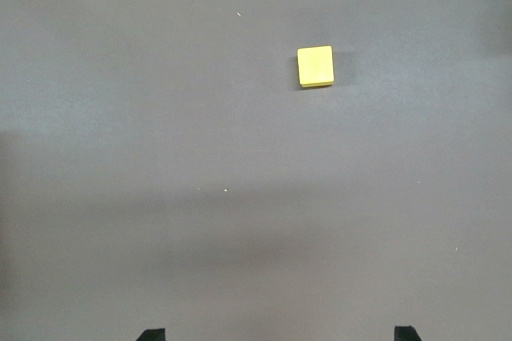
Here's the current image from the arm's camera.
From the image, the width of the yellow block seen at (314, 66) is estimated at 2.0 in.
